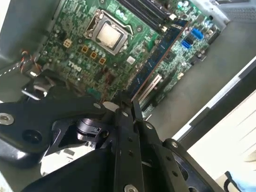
The longest side of the ram at (x=161, y=51) is approximately 7 cm.
The ram at (x=161, y=51) sits 14 cm from the camera.
